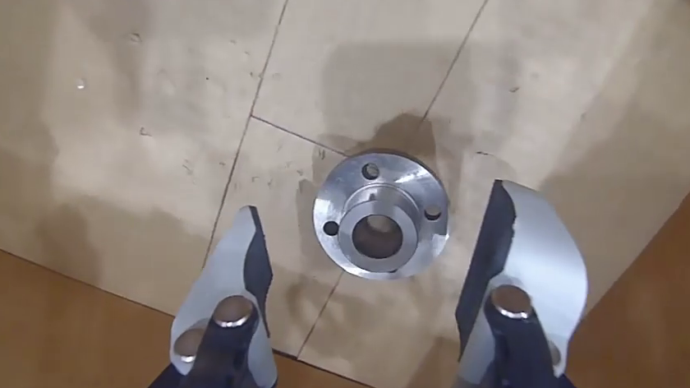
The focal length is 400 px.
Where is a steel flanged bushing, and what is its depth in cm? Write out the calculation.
Position in the image: (380, 209)
Edge pixels: (313, 215), (448, 215)
Size in pixels = 448 - 313 = 135 px
Real size ≈ 5.3 cm
Distance from the camera = focal length * real size / size in pixels = 400 * 5.3 / 135 = 15.7 cm
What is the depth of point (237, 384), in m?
0.072
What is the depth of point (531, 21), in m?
0.132
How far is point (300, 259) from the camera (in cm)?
17.4
